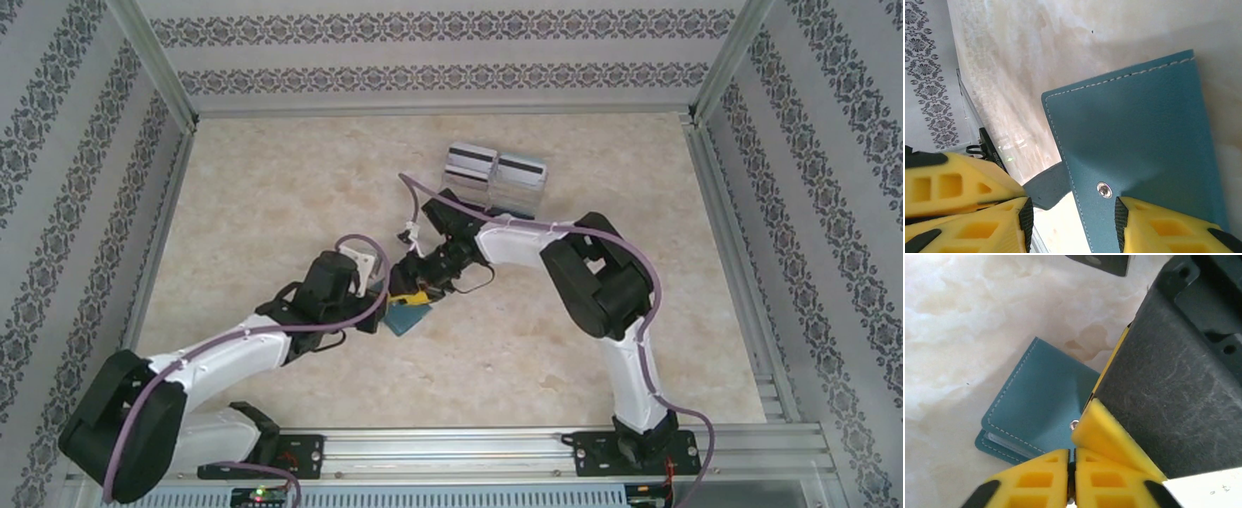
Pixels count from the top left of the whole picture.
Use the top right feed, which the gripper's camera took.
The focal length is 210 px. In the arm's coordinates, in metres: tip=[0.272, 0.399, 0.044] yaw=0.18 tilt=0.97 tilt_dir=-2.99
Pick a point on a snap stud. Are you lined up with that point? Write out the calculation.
Snap stud: at (1103, 189)
Spot straight below the gripper: (1099, 194)
Offset right in the image ≈ 0.003 m
Offset up in the image ≈ 0.005 m
Image right, in the arm's axes = (cos(yaw), sin(yaw)) = (cos(0.18), sin(0.18)) = (0.984, 0.179)
Image up, in the arm's axes = (-sin(yaw), cos(yaw)) = (-0.179, 0.984)
Move = offset right * image right + offset up * image up = 0.003 * (0.984, 0.179) + 0.005 * (-0.179, 0.984) = (0.002, 0.005) m
Target = tip + move = (0.272, 0.399) + (0.002, 0.005) = (0.274, 0.404) m
Length of the move = sqrt(0.002^2 + 0.005^2) = 0.005 m
Lined up (within 0.02 m)? 0.005 < 0.02, so yes
